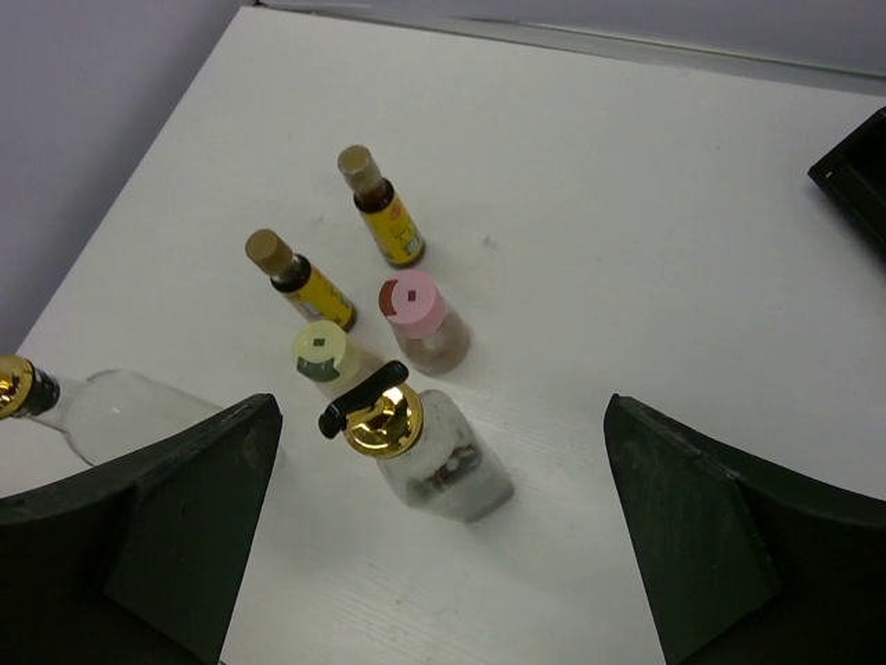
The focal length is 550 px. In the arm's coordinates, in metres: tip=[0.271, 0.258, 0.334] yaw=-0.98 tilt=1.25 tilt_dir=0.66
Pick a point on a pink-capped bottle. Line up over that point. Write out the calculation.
Pink-capped bottle: pixel (429, 329)
Where the gripper would land: (528, 505)
Error right in the picture: about -0.063 m
Error up in the picture: about 0.127 m
Picture right, in the arm's axes = (cos(yaw), sin(yaw)) = (cos(-0.98), sin(-0.98)) = (0.557, -0.830)
Picture up, in the arm's axes = (-sin(yaw), cos(yaw)) = (0.830, 0.557)
Move = error right * picture right + error up * picture up = -0.063 * (0.557, -0.830) + 0.127 * (0.830, 0.557) = (0.070, 0.123) m
Target = tip + move = (0.271, 0.258) + (0.070, 0.123) = (0.341, 0.381) m
Length of the move = sqrt(0.070^2 + 0.123^2) = 0.142 m
Lined up before the move (within 0.02 m)? 0.142 >= 0.02, so no
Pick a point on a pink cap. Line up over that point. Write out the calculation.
Pink cap: pixel (410, 301)
Where the gripper would land: (528, 505)
Error right in the picture: about -0.073 m
Error up in the picture: about 0.142 m
Picture right, in the arm's axes = (cos(yaw), sin(yaw)) = (cos(-0.98), sin(-0.98)) = (0.557, -0.830)
Picture up, in the arm's axes = (-sin(yaw), cos(yaw)) = (0.830, 0.557)
Move = error right * picture right + error up * picture up = -0.073 * (0.557, -0.830) + 0.142 * (0.830, 0.557) = (0.077, 0.140) m
Target = tip + move = (0.271, 0.258) + (0.077, 0.140) = (0.348, 0.398) m
Length of the move = sqrt(0.077^2 + 0.140^2) = 0.160 m
Lined up before the move (within 0.02 m)? 0.160 >= 0.02, so no
